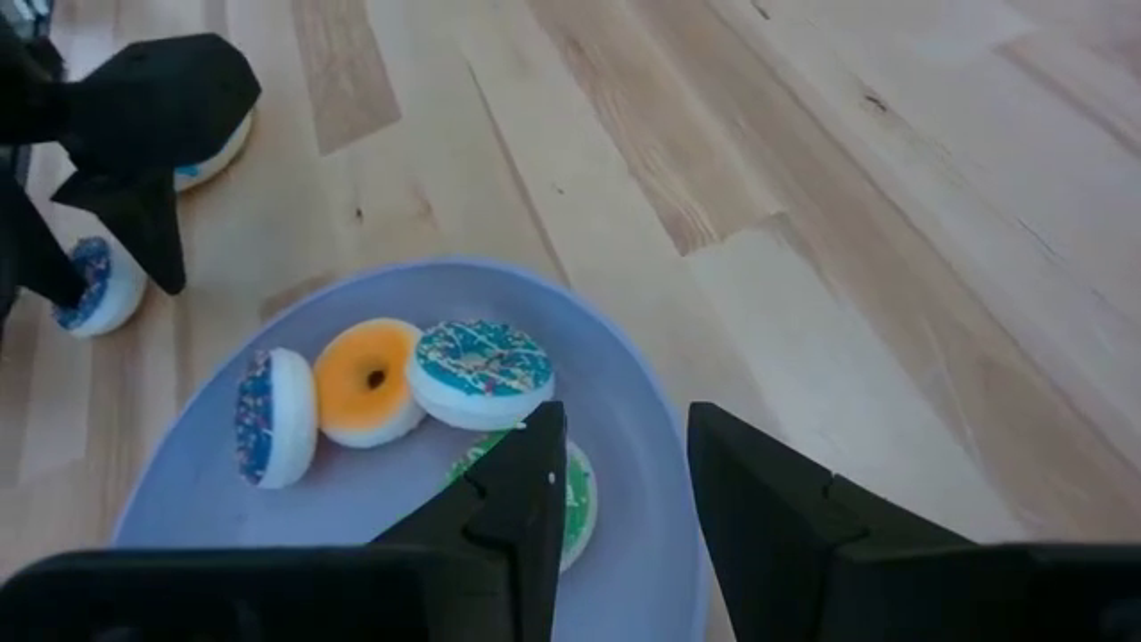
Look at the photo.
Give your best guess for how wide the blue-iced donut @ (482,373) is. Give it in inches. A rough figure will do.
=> Probably around 2 inches.
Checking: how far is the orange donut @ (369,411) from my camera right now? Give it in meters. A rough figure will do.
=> Maybe 0.20 meters.
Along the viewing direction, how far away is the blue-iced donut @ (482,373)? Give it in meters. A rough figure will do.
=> The depth is 0.18 meters.
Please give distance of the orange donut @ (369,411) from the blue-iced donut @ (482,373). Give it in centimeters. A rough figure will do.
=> I'd say 5 centimeters.
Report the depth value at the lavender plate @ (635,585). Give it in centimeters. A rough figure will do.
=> Roughly 17 centimeters.
